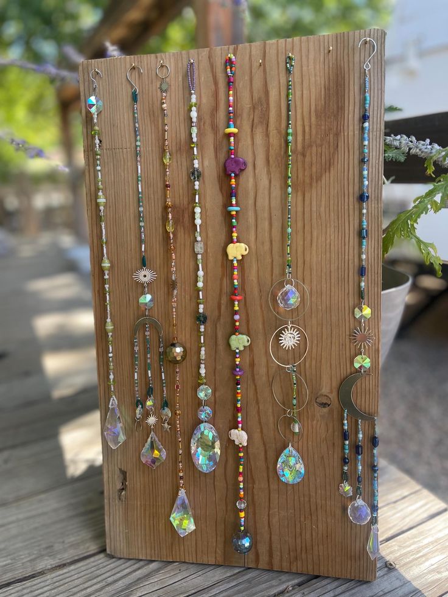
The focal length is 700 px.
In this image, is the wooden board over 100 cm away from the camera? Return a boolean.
false
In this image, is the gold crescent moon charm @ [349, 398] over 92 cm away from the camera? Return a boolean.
false
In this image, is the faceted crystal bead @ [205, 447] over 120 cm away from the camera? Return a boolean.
false
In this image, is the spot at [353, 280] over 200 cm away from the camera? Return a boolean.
false
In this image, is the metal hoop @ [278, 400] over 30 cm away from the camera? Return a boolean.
true
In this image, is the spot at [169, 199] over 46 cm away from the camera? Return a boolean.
true
